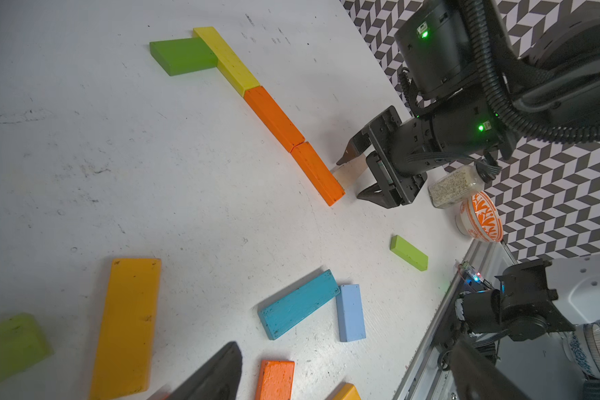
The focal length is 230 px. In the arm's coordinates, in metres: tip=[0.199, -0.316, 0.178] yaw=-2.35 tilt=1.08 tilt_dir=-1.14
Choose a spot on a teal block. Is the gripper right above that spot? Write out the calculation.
Teal block: at (284, 313)
Going straight down, the gripper lands at: (241, 346)
Gap right in the image ≈ 0.033 m
Gap up in the image ≈ 0.027 m
Image right, in the arm's axes = (cos(yaw), sin(yaw)) = (cos(-2.35), sin(-2.35)) = (-0.703, -0.711)
Image up, in the arm's axes = (-sin(yaw), cos(yaw)) = (0.711, -0.703)
Move = gap right × image right + gap up × image up = 0.033 × (-0.703, -0.711) + 0.027 × (0.711, -0.703) = (-0.004, -0.042) m
Target = tip + move = (0.199, -0.316) + (-0.004, -0.042) = (0.195, -0.358) m
Distance to move = √((-0.004)² + (-0.042)²) = 0.042 m
Lined up (within 0.02 m)? 0.042 ≥ 0.02, so no
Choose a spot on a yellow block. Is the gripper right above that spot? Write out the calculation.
Yellow block: at (123, 360)
Going straight down, the gripper lands at: (241, 346)
Gap right in the image ≈ -0.083 m
Gap up in the image ≈ -0.007 m
Image right, in the arm's axes = (cos(yaw), sin(yaw)) = (cos(-2.35), sin(-2.35)) = (-0.703, -0.711)
Image up, in the arm's axes = (-sin(yaw), cos(yaw)) = (0.711, -0.703)
Move = gap right × image right + gap up × image up = -0.083 × (-0.703, -0.711) + (-0.007) × (0.711, -0.703) = (0.053, 0.064) m
Target = tip + move = (0.199, -0.316) + (0.053, 0.064) = (0.252, -0.252) m
Distance to move = √(0.053² + 0.064²) = 0.083 m
Lined up (within 0.02 m)? 0.083 ≥ 0.02, so no
